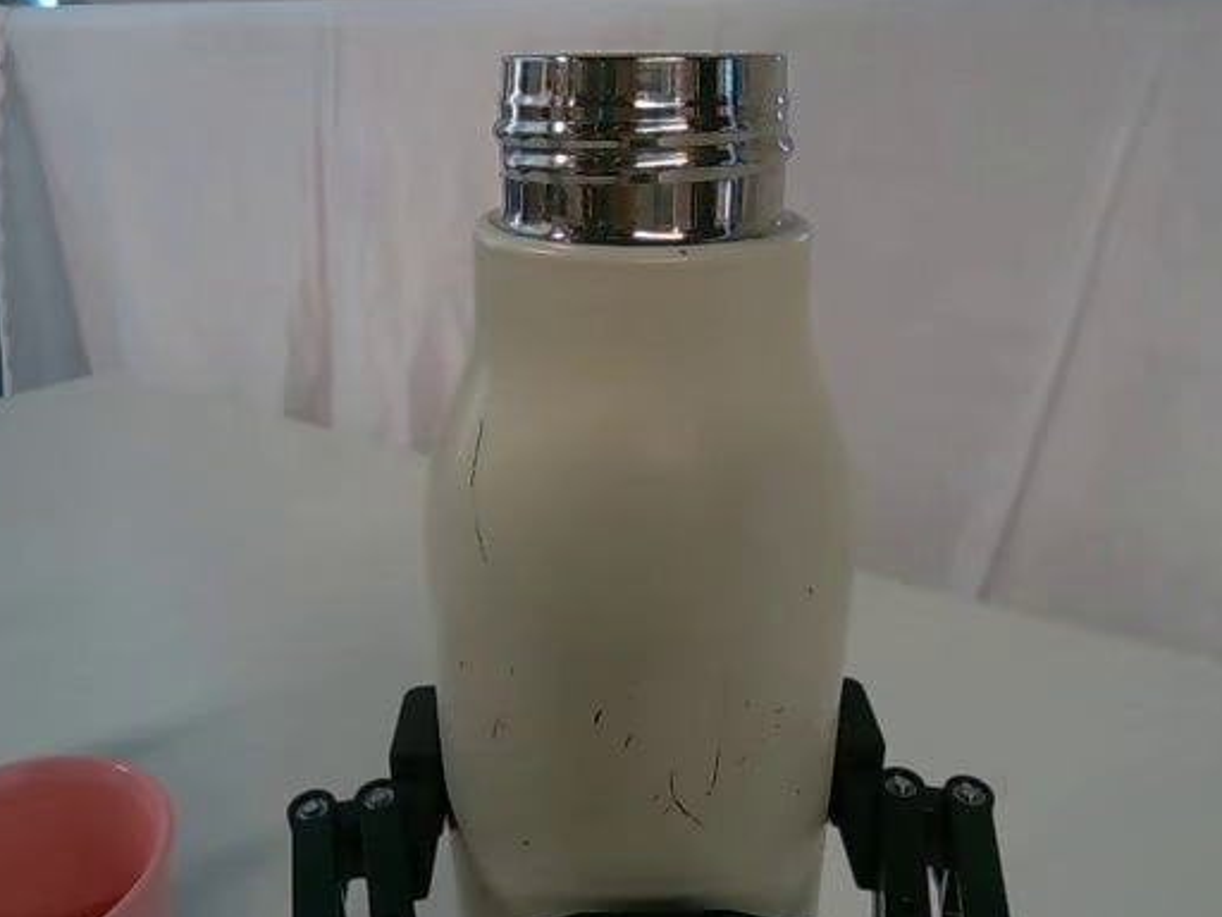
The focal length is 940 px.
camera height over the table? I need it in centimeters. 24.1 centimetres
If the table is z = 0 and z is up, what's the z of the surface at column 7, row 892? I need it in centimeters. 5.5 centimetres
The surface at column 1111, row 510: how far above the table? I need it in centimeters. 5.0 centimetres
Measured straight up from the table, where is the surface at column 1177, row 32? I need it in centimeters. 28.9 centimetres
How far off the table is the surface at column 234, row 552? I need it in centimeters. 0.0 centimetres
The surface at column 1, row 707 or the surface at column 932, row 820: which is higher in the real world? the surface at column 932, row 820
